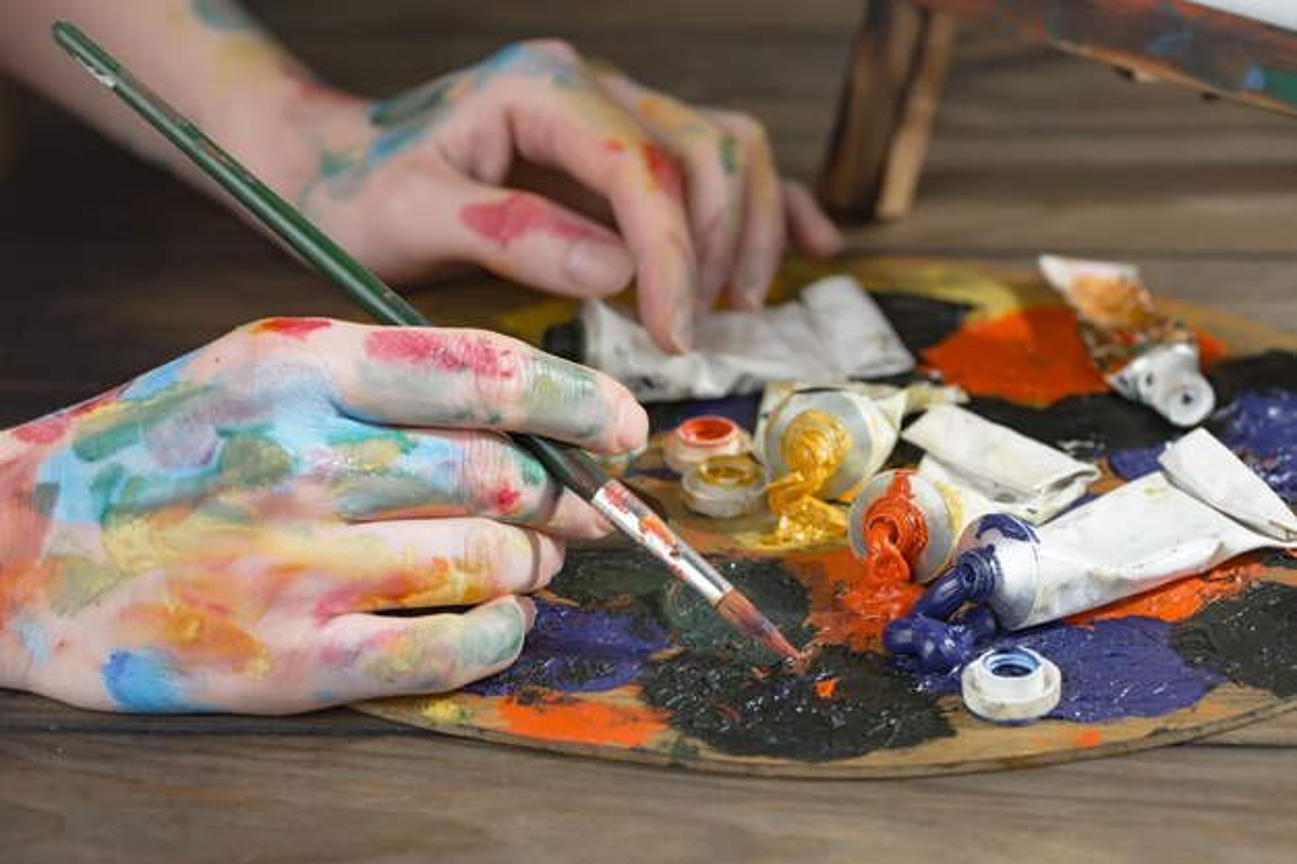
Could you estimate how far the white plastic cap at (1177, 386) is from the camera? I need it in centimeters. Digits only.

72.2

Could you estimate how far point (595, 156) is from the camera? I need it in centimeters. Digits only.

76.1

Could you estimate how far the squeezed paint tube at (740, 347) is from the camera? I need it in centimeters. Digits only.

75.8

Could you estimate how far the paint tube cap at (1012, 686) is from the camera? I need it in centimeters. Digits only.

60.7

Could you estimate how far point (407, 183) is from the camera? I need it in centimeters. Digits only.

77.3

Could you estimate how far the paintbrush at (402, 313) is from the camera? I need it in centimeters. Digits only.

63.3

